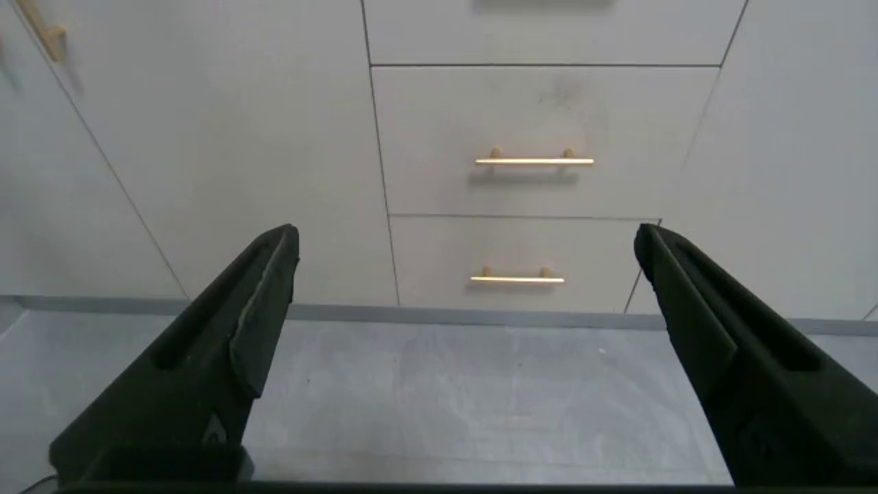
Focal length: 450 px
The distance between the lens and the drawer at (x=611, y=111) is 0.54 meters.
The object referred to as the drawer at (x=611, y=111) is roughly 0.39 meters long.
As far as I can tell, the gold handle at (x=50, y=33) is 0.51 meters from the camera.
